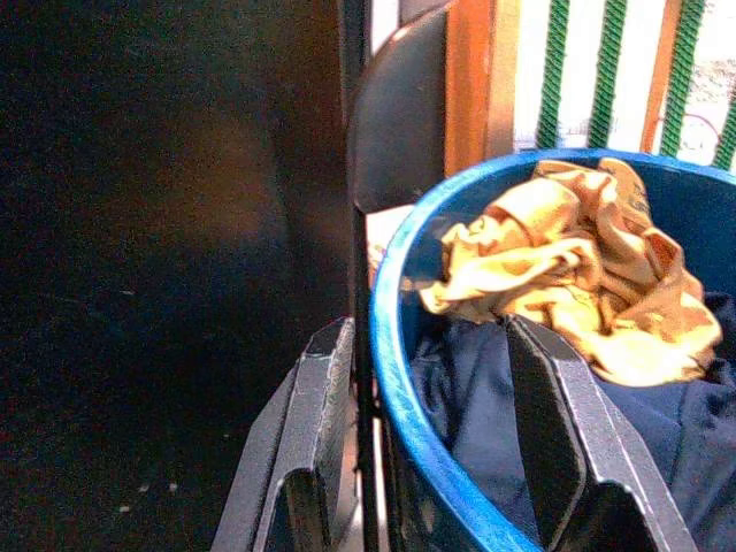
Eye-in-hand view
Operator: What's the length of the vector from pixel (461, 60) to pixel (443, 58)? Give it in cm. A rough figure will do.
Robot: about 4cm
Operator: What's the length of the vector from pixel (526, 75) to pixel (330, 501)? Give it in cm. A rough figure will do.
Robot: about 33cm
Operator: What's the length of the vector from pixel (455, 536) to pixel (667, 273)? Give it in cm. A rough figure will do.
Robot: about 20cm
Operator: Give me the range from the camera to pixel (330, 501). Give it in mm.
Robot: about 75mm
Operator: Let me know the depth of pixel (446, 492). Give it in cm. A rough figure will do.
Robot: about 17cm
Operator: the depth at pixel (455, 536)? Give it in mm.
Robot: about 167mm
